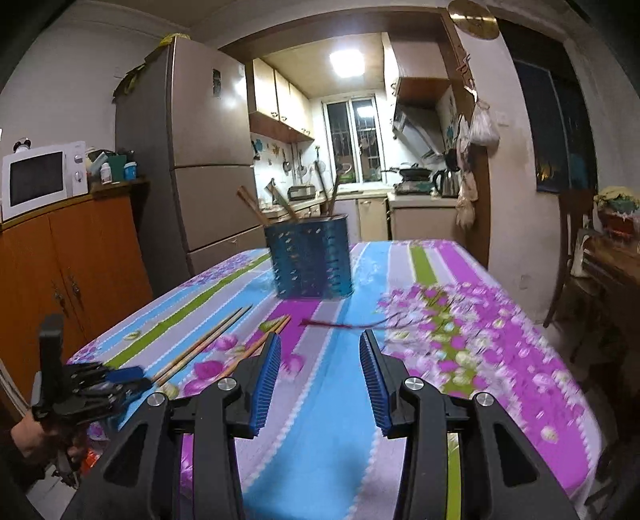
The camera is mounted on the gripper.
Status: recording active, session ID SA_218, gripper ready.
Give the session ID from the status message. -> SA_218
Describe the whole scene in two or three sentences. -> A table with a colourful striped and flowered cloth stands in a home, with a blue holder of chopsticks on it and more chopsticks lying loose nearby. Black gripper jaws with blue pads reach in from the bottom edge, and another gripper is held in a hand at the left. Behind the table are a tall fridge, a microwave on a wooden cabinet, and a lit kitchen with a window.
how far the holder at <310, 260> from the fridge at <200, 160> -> 0.816 m
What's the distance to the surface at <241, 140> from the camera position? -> 1.122 m
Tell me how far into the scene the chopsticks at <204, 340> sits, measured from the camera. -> 0.338 m
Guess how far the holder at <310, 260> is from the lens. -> 0.410 m
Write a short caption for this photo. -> A gripper faces a table with chopsticks in and around a blue holder, with a kitchen behind.
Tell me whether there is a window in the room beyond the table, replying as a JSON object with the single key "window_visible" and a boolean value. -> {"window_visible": true}
